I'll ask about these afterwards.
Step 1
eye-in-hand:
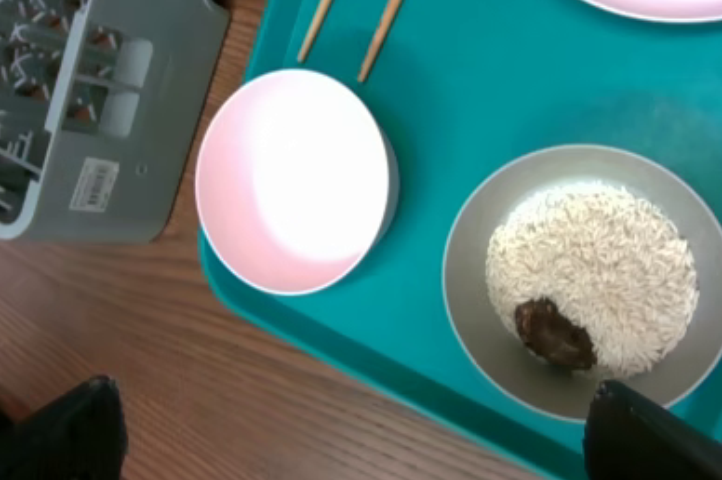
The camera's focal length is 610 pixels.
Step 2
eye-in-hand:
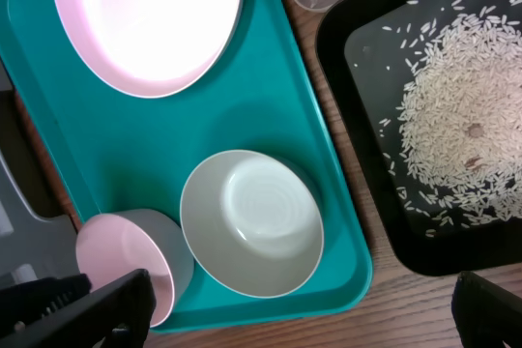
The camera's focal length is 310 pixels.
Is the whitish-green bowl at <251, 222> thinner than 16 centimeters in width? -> yep
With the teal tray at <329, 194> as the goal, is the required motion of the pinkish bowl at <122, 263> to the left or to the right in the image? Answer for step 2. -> right
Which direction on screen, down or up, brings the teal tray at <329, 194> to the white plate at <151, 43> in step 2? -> up
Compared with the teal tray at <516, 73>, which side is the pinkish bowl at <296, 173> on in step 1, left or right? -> left
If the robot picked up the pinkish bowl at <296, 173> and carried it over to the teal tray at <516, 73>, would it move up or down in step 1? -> up
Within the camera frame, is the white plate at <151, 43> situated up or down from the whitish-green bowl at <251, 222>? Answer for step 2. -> up
